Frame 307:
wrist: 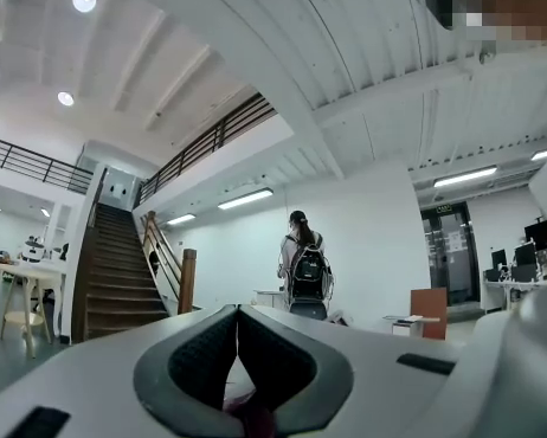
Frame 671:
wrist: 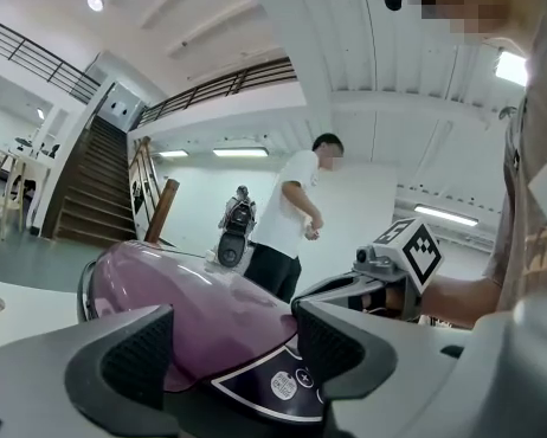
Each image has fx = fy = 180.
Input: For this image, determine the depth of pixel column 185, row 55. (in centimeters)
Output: 451 centimetres.
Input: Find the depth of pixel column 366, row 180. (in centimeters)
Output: 268 centimetres.
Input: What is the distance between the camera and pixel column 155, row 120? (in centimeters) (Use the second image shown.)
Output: 368 centimetres.
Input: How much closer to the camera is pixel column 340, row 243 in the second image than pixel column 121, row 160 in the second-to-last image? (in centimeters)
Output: 247 centimetres.
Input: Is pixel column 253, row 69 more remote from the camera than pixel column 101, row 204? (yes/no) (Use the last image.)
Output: Yes.
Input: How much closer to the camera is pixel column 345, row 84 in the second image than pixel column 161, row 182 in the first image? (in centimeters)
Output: 246 centimetres.
